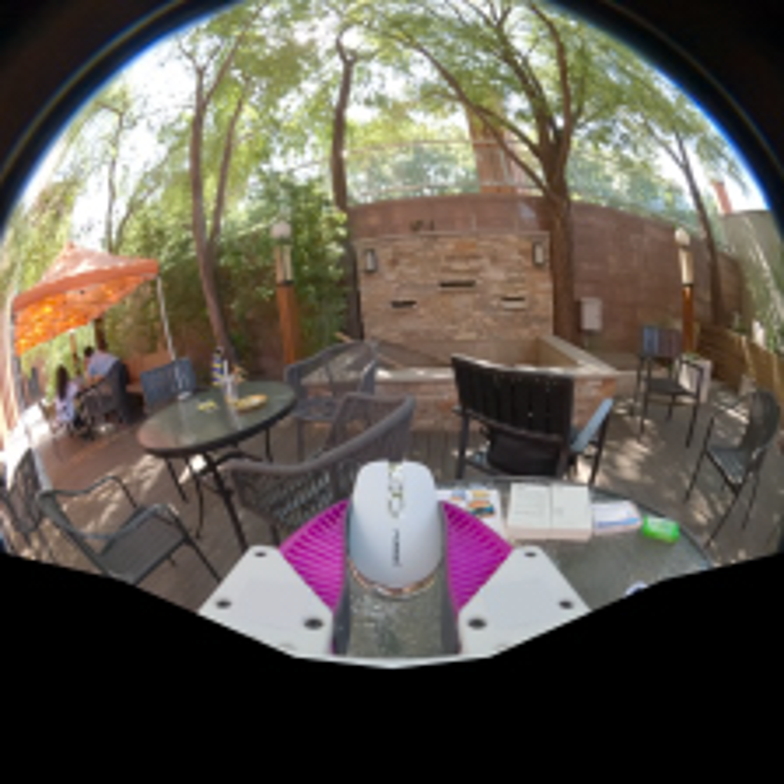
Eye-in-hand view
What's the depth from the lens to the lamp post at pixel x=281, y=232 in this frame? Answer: 296.7 cm
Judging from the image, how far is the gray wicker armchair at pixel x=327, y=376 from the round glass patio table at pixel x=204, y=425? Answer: 136.2 cm
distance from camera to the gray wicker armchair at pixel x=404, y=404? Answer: 84.2 cm
